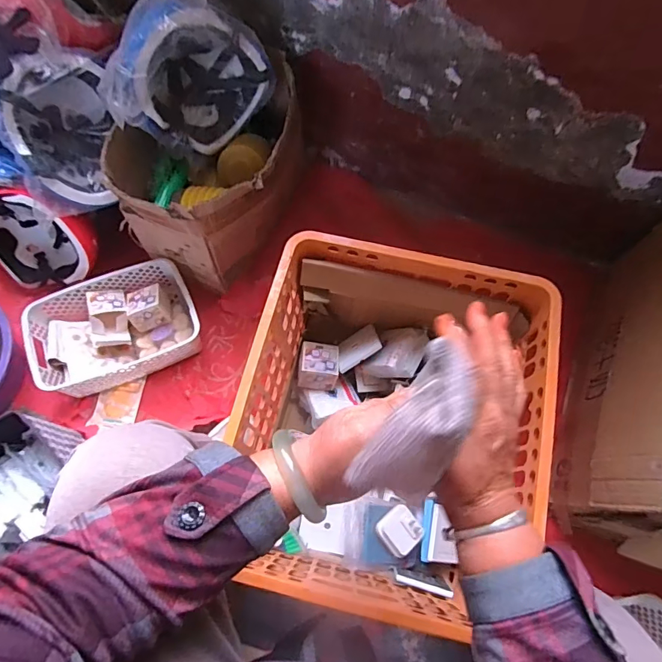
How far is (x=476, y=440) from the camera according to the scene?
0.959ft

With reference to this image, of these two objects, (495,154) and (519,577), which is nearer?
(519,577)

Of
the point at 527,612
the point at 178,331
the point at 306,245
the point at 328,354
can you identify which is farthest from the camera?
the point at 178,331

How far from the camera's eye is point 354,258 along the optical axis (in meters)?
0.672

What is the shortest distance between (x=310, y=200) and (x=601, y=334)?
623 mm

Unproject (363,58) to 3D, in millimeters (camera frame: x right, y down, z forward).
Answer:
(56, -462, 787)

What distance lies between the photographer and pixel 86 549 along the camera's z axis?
274mm

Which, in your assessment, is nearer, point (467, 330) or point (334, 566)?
point (467, 330)

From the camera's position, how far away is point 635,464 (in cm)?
56.4

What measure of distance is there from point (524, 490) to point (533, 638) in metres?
0.308

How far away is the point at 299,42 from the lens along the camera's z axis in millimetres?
808

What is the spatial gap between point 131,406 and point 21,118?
1.731 feet

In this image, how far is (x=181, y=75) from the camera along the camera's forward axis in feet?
2.740

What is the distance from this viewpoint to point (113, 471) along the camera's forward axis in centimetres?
35.3

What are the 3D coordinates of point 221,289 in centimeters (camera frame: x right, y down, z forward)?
(-21.5, -8.0, 88.5)

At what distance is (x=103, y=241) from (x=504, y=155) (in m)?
0.825

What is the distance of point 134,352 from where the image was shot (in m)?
0.884

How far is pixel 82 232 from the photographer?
85.2 centimetres

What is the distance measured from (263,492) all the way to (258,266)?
69.2cm

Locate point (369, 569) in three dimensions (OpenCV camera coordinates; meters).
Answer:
(0.060, 0.374, 0.673)

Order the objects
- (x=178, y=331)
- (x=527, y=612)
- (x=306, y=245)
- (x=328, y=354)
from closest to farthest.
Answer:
(x=527, y=612), (x=306, y=245), (x=328, y=354), (x=178, y=331)

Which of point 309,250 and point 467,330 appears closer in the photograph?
point 467,330

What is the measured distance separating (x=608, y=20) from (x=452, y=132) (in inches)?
10.97
